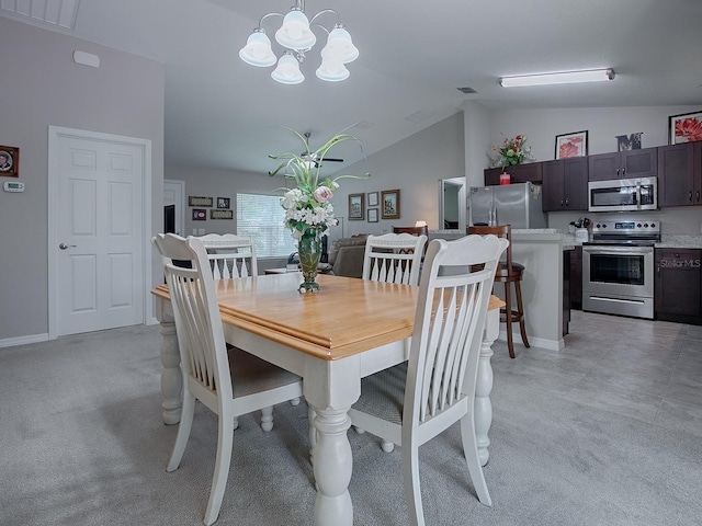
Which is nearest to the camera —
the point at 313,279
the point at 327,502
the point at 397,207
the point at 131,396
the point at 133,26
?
the point at 327,502

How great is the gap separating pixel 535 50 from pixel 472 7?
3.10 feet

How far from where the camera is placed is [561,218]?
223 inches

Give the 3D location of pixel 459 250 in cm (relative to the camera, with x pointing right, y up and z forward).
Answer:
(30, 4, 110)

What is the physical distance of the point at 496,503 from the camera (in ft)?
4.60

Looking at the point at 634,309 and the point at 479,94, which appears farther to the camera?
the point at 479,94

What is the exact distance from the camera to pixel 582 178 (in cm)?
516

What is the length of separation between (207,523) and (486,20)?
3.77 meters

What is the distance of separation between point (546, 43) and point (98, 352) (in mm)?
4614

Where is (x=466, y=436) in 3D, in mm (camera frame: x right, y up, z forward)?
(417, -627, 1424)

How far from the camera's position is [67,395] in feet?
7.79

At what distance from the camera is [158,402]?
226cm

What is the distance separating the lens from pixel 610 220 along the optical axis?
16.9ft

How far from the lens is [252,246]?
2520mm

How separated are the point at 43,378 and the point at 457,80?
16.8 feet

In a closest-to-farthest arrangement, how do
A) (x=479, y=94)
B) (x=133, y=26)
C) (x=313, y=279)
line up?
(x=313, y=279) → (x=133, y=26) → (x=479, y=94)

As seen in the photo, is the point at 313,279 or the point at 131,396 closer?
the point at 313,279

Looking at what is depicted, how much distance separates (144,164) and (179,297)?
3289mm

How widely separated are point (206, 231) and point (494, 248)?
705cm

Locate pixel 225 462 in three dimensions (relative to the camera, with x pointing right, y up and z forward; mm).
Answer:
(-425, -677, 1335)

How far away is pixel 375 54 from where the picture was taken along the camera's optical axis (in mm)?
4469

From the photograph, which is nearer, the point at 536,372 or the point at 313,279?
the point at 313,279

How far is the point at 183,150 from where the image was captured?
656 cm
